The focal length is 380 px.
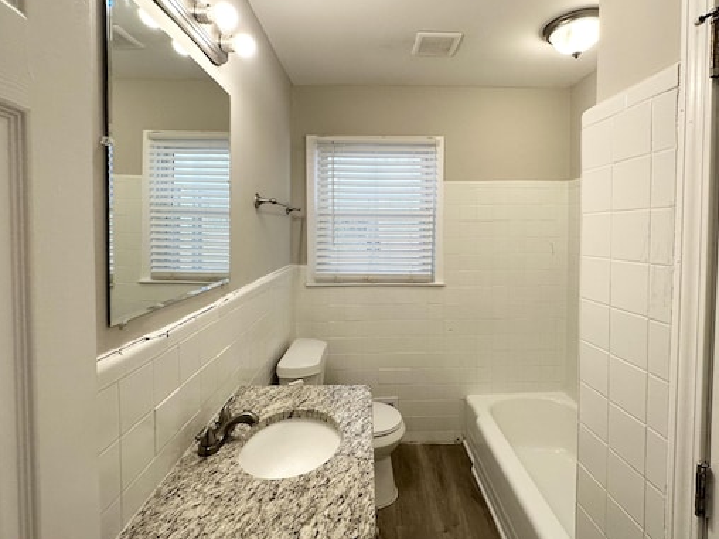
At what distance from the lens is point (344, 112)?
2.56 metres

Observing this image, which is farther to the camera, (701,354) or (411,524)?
(411,524)

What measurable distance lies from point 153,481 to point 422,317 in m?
1.92

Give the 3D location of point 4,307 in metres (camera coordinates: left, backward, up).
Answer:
(0.36, -0.41, -0.04)

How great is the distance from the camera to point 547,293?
2603 mm

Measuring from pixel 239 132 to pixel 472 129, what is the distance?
1.69 m

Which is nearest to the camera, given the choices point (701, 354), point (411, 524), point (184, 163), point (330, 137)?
point (701, 354)

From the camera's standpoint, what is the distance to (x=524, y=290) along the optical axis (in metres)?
2.61

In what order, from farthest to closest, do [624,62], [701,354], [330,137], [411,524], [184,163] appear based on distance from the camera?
[330,137], [411,524], [184,163], [624,62], [701,354]

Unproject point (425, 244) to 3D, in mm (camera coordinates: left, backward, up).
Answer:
(-473, -2637, 191)

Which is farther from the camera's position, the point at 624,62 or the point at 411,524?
the point at 411,524

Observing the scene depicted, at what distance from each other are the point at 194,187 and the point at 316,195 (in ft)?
4.82

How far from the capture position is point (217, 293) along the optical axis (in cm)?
137

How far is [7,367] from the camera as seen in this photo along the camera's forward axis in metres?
0.42

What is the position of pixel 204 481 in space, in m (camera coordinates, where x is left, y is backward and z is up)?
(0.39, -1.03, -0.53)

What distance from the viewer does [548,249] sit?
8.43ft

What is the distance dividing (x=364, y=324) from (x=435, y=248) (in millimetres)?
729

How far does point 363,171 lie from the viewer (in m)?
2.60

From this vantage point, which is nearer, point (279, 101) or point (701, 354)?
point (701, 354)

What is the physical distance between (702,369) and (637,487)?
0.36 m

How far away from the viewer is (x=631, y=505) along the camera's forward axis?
0.91 m

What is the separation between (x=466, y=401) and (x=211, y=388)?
6.18 feet

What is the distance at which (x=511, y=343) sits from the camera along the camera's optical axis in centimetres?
265
